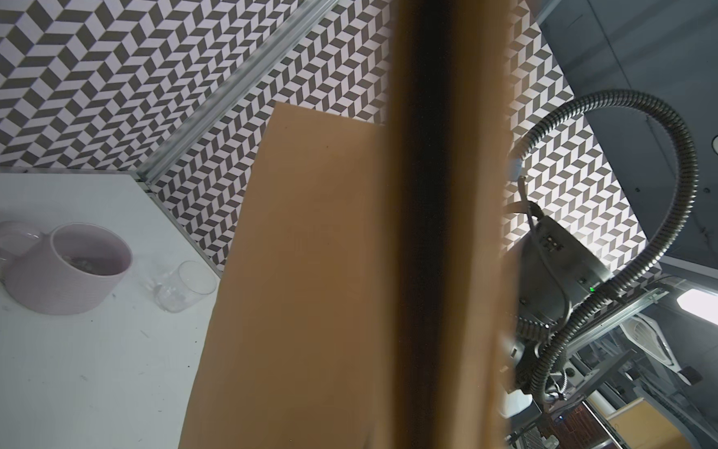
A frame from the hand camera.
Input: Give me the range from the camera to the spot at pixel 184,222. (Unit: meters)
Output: Approximately 0.751 meters.
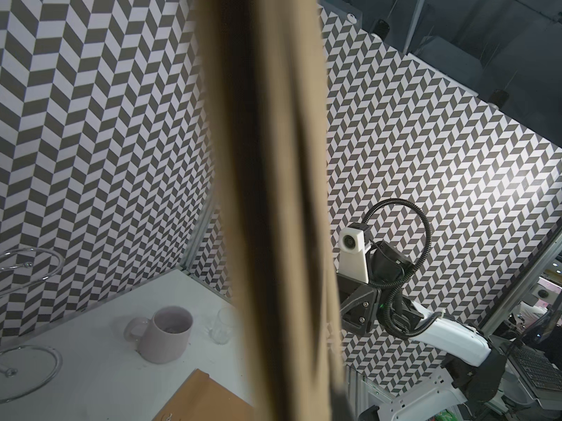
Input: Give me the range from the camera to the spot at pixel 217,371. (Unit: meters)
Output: Approximately 0.617 meters.
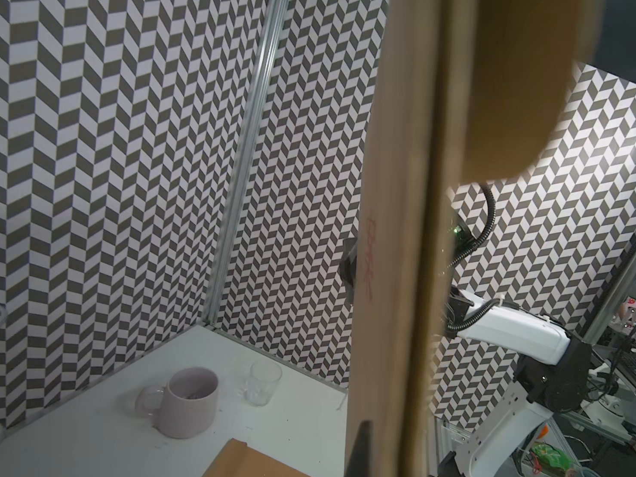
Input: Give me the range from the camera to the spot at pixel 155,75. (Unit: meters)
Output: Approximately 0.573 meters.
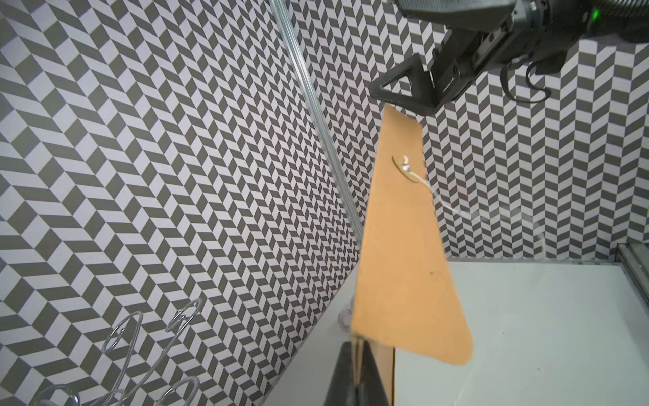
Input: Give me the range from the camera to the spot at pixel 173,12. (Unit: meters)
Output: Approximately 0.451 meters.
